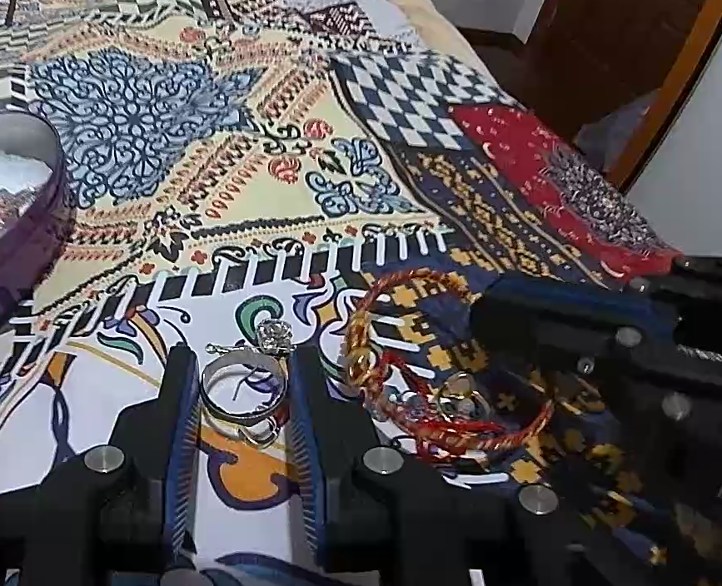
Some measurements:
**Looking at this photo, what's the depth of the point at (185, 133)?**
21.7cm

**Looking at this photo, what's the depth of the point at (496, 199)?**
27.3cm

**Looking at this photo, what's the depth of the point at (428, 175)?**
25.4cm

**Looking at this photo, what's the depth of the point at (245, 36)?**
28.5cm

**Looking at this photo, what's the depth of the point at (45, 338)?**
13.8cm

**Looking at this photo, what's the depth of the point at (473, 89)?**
36.5cm

